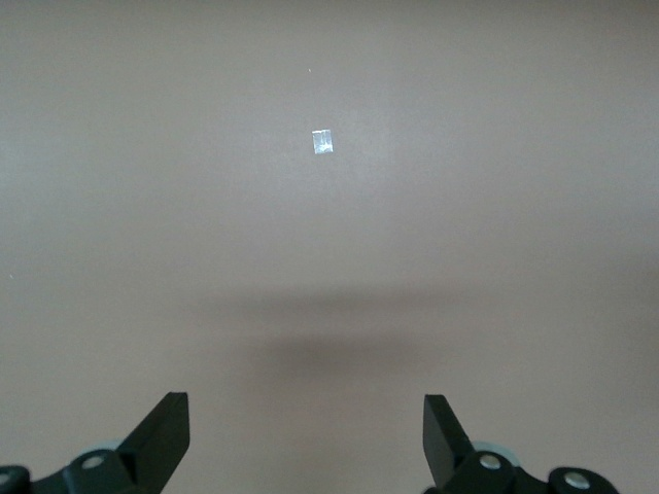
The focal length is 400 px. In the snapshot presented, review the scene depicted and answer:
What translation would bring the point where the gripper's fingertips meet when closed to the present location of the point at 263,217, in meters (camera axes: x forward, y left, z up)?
(0.373, 0.083, 0.108)

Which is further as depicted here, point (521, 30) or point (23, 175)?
point (23, 175)

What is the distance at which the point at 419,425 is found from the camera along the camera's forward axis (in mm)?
566

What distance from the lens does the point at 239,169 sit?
0.53 m

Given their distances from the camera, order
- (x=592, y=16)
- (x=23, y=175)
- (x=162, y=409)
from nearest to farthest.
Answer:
(x=162, y=409) → (x=592, y=16) → (x=23, y=175)

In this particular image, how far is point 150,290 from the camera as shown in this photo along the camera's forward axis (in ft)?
1.81

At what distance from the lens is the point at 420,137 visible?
1.709 ft

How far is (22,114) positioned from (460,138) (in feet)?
1.92

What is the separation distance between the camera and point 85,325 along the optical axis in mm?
561

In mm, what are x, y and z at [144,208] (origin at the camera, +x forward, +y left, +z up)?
(540, 256, 59)

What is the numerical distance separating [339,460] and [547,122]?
54.6 centimetres

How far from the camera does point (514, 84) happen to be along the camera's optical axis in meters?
0.51

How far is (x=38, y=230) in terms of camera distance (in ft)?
1.79

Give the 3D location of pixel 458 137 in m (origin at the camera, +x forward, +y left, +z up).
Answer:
(0.520, -0.165, 0.149)

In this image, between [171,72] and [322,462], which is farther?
[322,462]

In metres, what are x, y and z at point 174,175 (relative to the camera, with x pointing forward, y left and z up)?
(0.534, 0.212, 0.102)

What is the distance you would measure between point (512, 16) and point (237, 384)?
61.1cm

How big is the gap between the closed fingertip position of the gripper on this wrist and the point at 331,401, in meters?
0.43

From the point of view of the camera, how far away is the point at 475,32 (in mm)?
504

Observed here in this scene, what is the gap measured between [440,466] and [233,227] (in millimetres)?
458

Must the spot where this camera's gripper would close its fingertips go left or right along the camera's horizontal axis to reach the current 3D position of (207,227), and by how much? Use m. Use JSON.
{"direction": "left", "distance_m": 0.160}

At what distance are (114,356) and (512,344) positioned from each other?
56.0cm

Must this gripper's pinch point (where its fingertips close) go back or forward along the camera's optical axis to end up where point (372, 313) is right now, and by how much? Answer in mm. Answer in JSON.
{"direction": "forward", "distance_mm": 385}

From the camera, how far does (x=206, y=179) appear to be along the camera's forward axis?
53.4 cm

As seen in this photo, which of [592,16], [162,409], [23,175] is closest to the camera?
[162,409]

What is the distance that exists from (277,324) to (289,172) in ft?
0.69

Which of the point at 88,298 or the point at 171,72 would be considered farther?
the point at 88,298
